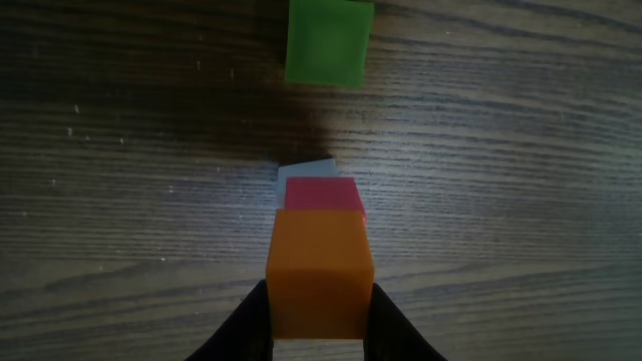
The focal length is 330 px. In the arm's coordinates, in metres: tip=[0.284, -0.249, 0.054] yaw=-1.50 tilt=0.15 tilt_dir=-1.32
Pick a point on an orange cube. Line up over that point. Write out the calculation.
Orange cube: at (319, 265)
Where the gripper would land: (314, 301)
Offset right in the image: about 0.000 m
Offset up in the image: about 0.020 m
Image right, in the arm's axes = (cos(yaw), sin(yaw)) = (cos(-1.50), sin(-1.50)) = (0.071, -0.997)
Image up, in the arm's axes = (-sin(yaw), cos(yaw)) = (0.997, 0.071)
Move = offset right * image right + offset up * image up = 0.000 * (0.071, -0.997) + 0.020 * (0.997, 0.071) = (0.020, 0.001) m
Goal = tip + move = (0.284, -0.249) + (0.020, 0.001) = (0.304, -0.248) m
Length of the move = sqrt(0.020^2 + 0.001^2) = 0.02002 m
Already lined up (within 0.02 m)? 0.02002 >= 0.02, so no
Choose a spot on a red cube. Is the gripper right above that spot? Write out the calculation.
Red cube: at (323, 194)
Where the gripper would land: (314, 301)
Offset right in the image: about 0.005 m
Offset up in the image: about 0.021 m
Image right, in the arm's axes = (cos(yaw), sin(yaw)) = (cos(-1.50), sin(-1.50)) = (0.071, -0.997)
Image up, in the arm's axes = (-sin(yaw), cos(yaw)) = (0.997, 0.071)
Move = offset right * image right + offset up * image up = 0.005 * (0.071, -0.997) + 0.021 * (0.997, 0.071) = (0.021, -0.003) m
Goal = tip + move = (0.284, -0.249) + (0.021, -0.003) = (0.305, -0.252) m
Length of the move = sqrt(0.021^2 + (-0.003)^2) = 0.021 m
Lined up (within 0.02 m)? 0.021 >= 0.02, so no
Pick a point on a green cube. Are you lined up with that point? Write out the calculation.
Green cube: at (328, 41)
Where the gripper would land: (314, 301)
Offset right in the image: about 0.008 m
Offset up in the image: about 0.070 m
Image right, in the arm's axes = (cos(yaw), sin(yaw)) = (cos(-1.50), sin(-1.50)) = (0.071, -0.997)
Image up, in the arm's axes = (-sin(yaw), cos(yaw)) = (0.997, 0.071)
Move = offset right * image right + offset up * image up = 0.008 * (0.071, -0.997) + 0.070 * (0.997, 0.071) = (0.070, -0.003) m
Goal = tip + move = (0.284, -0.249) + (0.070, -0.003) = (0.354, -0.252) m
Length of the move = sqrt(0.070^2 + (-0.003)^2) = 0.070 m
Lined up (within 0.02 m)? 0.070 >= 0.02, so no
